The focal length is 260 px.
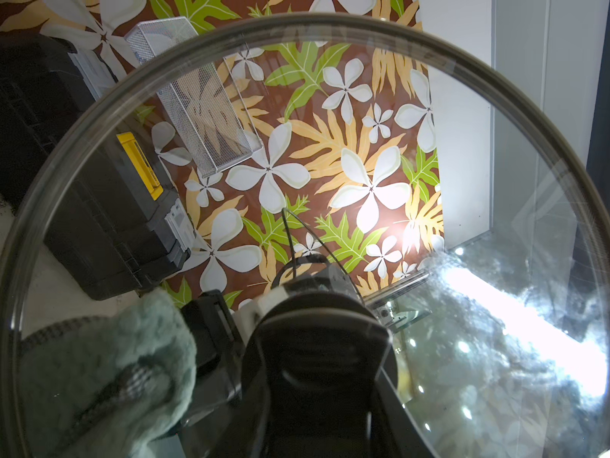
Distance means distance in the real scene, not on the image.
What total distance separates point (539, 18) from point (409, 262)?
1.439 metres

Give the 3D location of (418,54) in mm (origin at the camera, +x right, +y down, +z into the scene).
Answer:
(55, -79, 119)

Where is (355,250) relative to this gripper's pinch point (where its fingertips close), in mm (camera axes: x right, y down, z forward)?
(160, 17, 740)

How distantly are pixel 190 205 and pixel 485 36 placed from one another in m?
0.988

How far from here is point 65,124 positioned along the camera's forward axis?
41.3 cm

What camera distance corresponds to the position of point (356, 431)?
0.074m

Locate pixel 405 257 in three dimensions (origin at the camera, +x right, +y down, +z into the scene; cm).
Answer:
(35.9, 9.4, 88.9)

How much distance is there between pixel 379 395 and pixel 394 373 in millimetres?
11

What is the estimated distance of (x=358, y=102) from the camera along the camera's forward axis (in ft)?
2.278

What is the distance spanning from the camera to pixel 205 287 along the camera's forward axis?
2.549 ft

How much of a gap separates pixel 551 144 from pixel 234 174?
2.164ft

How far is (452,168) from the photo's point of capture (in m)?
0.819

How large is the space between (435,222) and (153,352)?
3.020 ft

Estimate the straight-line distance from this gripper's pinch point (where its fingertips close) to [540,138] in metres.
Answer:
0.143

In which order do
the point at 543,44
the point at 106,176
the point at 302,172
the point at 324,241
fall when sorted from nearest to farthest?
the point at 106,176 < the point at 302,172 < the point at 324,241 < the point at 543,44

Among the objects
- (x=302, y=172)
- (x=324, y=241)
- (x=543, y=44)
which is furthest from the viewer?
(x=543, y=44)

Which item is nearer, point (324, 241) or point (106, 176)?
point (106, 176)

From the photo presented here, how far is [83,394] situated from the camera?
119mm

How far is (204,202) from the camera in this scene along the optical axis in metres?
0.703

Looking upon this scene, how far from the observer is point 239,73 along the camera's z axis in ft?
2.051

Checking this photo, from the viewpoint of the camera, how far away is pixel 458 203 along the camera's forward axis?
872 mm

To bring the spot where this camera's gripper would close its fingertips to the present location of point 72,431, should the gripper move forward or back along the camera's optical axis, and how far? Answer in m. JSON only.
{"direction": "forward", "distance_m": 0.025}

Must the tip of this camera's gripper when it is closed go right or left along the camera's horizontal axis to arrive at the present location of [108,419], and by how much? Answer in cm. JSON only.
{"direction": "left", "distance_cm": 9.1}

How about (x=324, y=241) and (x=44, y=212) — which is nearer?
(x=44, y=212)

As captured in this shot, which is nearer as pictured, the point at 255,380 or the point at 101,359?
the point at 255,380

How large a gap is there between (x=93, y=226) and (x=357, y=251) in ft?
2.152

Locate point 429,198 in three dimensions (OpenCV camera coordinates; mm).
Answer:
(422, -97, 832)
